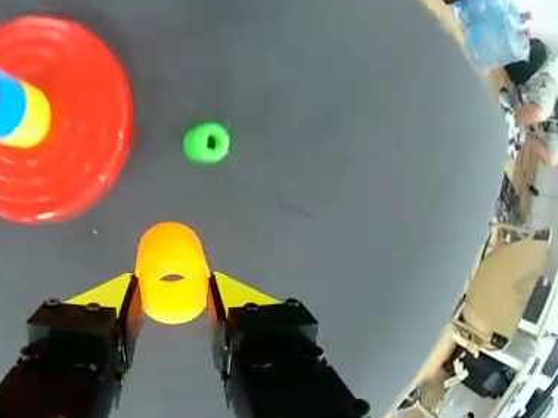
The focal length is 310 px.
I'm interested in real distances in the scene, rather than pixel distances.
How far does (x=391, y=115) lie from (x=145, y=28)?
271 mm

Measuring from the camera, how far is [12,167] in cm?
16.8

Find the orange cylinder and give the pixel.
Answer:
(171, 272)

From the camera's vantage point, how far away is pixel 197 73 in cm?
23.6

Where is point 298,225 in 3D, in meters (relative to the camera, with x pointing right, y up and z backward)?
(0.019, -0.016, -0.301)

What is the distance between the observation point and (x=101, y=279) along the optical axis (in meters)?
0.235

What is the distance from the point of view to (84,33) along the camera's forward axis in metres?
0.174

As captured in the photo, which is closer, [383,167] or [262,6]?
[262,6]

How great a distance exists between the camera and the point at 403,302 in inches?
15.63

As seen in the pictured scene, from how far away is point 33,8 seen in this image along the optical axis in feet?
0.533

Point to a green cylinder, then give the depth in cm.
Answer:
(205,141), 19.9 cm

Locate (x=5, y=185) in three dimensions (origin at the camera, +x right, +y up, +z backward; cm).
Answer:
(-20.1, 1.1, -16.8)

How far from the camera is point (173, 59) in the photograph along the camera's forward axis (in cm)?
22.6

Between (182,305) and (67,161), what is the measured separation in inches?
6.49

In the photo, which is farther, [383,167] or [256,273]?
[383,167]

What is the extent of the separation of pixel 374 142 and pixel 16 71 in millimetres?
343

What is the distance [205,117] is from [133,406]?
31.8cm

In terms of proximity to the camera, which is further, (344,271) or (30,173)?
(344,271)

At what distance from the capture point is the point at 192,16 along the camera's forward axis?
22.5 cm
